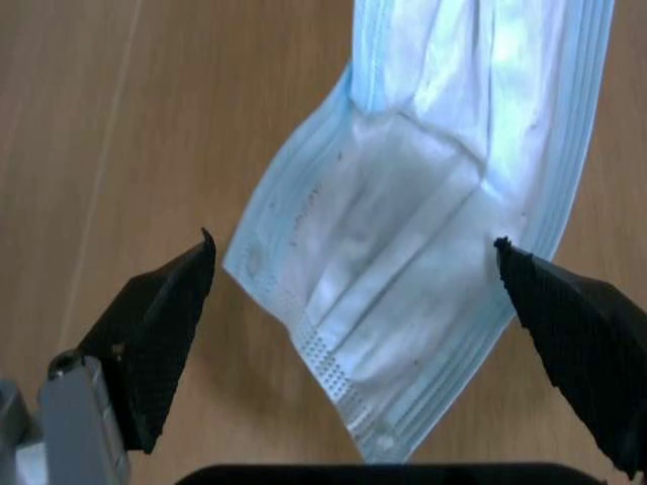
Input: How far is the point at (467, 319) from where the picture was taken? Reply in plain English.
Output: Roughly 12.7 cm from the viewpoint.
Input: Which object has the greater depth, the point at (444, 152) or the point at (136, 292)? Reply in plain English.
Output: The point at (444, 152) is the farther one.
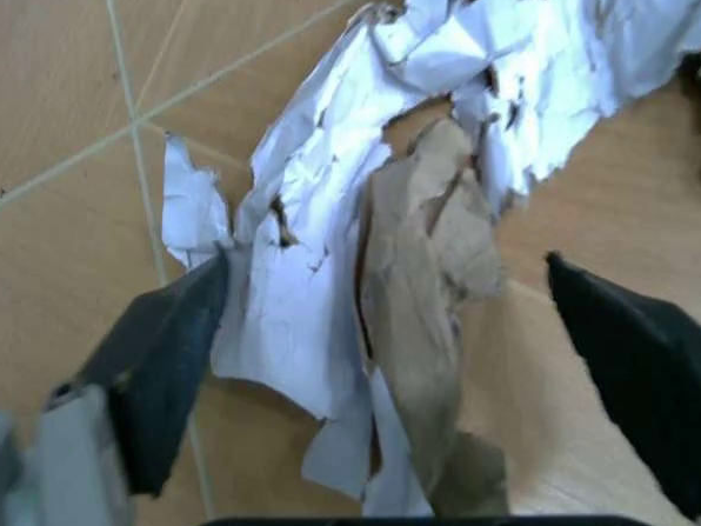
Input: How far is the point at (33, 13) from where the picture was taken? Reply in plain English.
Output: Roughly 20.4 cm from the viewpoint.
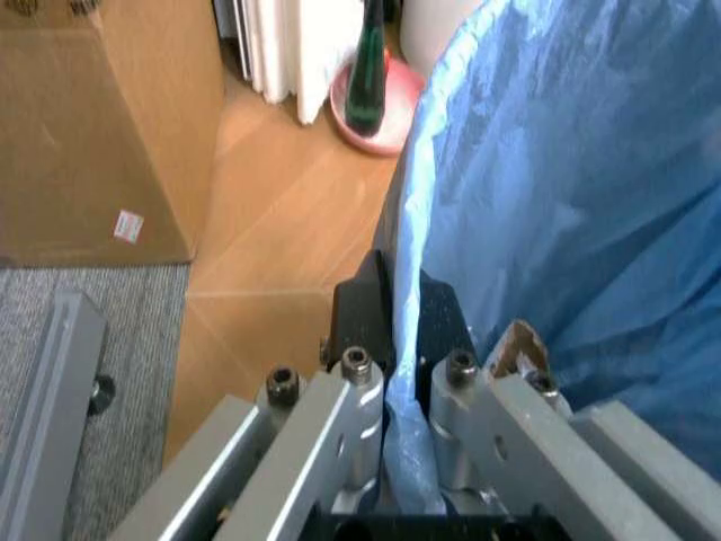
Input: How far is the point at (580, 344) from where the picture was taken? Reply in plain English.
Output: Roughly 23.6 cm from the viewpoint.
